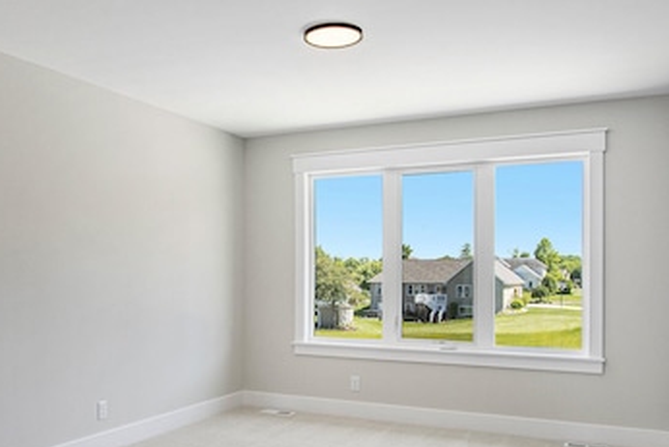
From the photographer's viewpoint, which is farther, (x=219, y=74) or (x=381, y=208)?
(x=381, y=208)

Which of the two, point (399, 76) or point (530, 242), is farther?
point (530, 242)

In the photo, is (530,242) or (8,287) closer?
(8,287)

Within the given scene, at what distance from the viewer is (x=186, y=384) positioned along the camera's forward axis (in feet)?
17.7

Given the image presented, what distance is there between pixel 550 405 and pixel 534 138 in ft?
6.47

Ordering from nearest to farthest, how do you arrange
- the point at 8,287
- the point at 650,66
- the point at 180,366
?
the point at 8,287, the point at 650,66, the point at 180,366

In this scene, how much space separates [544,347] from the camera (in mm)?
5465

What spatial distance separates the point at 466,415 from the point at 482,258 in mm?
1226

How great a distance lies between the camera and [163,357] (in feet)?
16.8

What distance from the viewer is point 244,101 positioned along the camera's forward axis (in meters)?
5.04

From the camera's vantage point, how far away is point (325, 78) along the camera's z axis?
4498 mm

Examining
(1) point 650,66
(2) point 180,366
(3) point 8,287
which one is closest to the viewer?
(3) point 8,287

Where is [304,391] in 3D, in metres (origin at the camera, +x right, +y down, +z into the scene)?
(-0.27, 1.47, 6.00)

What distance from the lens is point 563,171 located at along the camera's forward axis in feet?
18.1

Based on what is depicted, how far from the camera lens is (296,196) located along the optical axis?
6168 mm

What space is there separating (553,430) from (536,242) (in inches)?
55.0

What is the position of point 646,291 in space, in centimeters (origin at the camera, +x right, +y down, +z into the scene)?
(214, 49, 511)

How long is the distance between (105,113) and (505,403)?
360cm

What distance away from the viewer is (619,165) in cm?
523

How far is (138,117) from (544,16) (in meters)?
2.77

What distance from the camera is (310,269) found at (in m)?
6.23

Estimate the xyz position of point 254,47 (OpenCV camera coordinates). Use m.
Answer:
(-0.45, -0.95, 3.87)

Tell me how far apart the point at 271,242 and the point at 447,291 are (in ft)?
5.23
